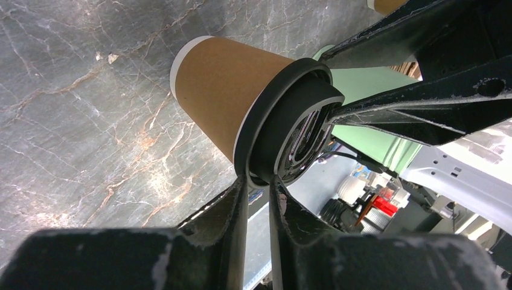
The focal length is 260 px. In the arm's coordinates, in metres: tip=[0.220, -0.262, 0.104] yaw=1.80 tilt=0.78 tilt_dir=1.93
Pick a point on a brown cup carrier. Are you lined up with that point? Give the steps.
Brown cup carrier: pixel (258, 98)
Where the gripper would land if lowered straight down: (195, 128)
Offset right in the image ≈ 0.014 m
Offset up in the image ≈ 0.042 m
Image right, in the arm's axes = (cos(yaw), sin(yaw)) = (cos(1.80), sin(1.80)) = (-0.227, 0.974)
Image up, in the arm's axes = (-sin(yaw), cos(yaw)) = (-0.974, -0.227)
Move = offset right × image right + offset up × image up = 0.014 × (-0.227, 0.974) + 0.042 × (-0.974, -0.227) = (-0.044, 0.004) m
Target = tip + move = (0.220, -0.262) + (-0.044, 0.004) = (0.176, -0.258) m
Length of the move = √((-0.044)² + 0.004²) = 0.044 m
Lined up (within 0.02 m)? 0.044 ≥ 0.02, so no
